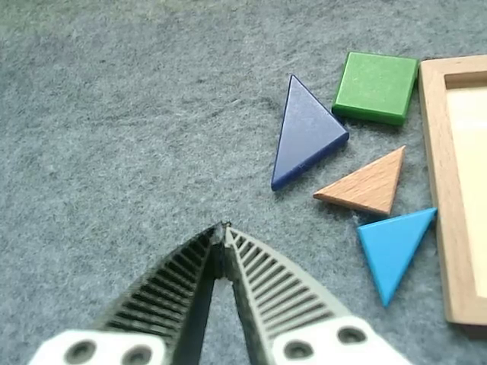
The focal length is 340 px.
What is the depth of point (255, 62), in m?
0.20
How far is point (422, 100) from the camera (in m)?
0.17
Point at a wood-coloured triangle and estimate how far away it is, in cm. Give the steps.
Position in the image: (367, 189)
Opposite edges: (358, 170), (381, 213)
Size in the image = sqrt((381 - 358)**2 + (213 - 170)**2) = 49 px
Physical size ~ 2.2 cm
Distance = focal length * physical size / size in the image = 340 * 2.2 / 49 = 15.3 cm
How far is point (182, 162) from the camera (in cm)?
19.4
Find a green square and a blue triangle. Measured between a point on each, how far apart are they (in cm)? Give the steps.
Green square: at (376, 84), depth ~ 17.0 cm
Blue triangle: at (312, 133), depth ~ 17.0 cm
Difference across the image ~ 4.0 cm
Depth difference = 17.0 - 17.0 = 0.0 cm
Total distance = sqrt(difference across the image**2 + depth difference**2) = sqrt(4.0**2 + 0.0**2) = 4.0 cm
